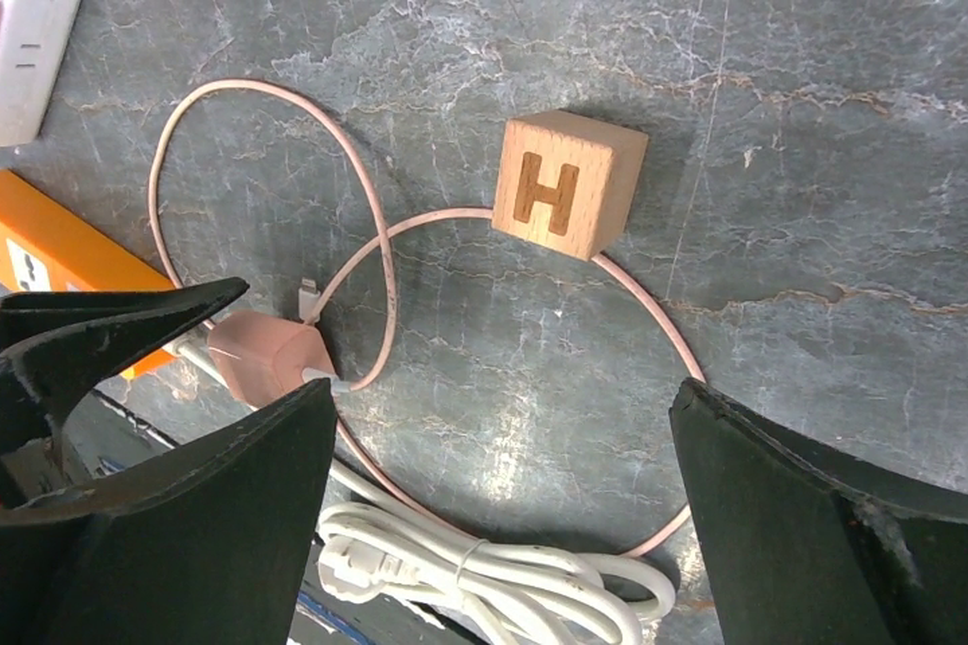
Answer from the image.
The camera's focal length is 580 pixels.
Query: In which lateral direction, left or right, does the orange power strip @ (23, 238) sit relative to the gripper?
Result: Going by the photo, left.
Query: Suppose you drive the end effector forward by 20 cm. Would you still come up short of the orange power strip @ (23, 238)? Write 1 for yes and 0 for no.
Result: 0
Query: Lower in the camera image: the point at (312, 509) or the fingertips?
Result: The point at (312, 509) is lower in the camera image.
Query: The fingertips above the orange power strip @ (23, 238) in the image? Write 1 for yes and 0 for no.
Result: 0.
